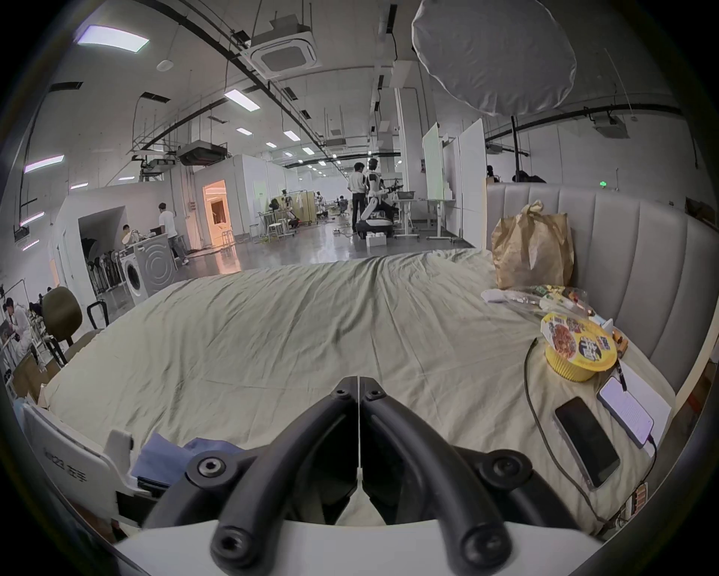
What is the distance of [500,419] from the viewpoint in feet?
0.74

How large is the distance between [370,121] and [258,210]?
15.974 ft

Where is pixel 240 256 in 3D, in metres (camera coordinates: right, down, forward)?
(-2.653, -0.714, 4.235)

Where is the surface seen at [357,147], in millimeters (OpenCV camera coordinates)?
(-80, -4822, 6305)

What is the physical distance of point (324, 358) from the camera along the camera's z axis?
1.303 ft

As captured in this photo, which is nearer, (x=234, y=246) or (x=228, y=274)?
(x=228, y=274)

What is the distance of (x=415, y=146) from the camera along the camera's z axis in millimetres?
4723

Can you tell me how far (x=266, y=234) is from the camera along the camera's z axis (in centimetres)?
601.6

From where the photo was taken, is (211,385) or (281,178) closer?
(211,385)

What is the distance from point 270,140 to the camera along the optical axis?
19.069 feet

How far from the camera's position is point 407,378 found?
1.092 ft

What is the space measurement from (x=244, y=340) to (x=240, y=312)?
0.579 feet

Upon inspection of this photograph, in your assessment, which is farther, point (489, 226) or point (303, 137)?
point (303, 137)

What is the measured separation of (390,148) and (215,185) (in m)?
6.05

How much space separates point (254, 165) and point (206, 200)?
202.7 cm

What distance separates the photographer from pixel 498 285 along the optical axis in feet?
1.95

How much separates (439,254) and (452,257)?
0.08 meters

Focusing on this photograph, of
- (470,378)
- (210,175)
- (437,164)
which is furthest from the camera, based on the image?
(210,175)

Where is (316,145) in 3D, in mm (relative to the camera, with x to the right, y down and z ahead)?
(-1492, -4940, 6201)

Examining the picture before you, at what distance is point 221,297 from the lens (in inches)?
28.60

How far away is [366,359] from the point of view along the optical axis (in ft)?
1.27

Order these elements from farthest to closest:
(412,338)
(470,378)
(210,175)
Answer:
1. (210,175)
2. (412,338)
3. (470,378)

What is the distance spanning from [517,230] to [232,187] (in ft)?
24.82
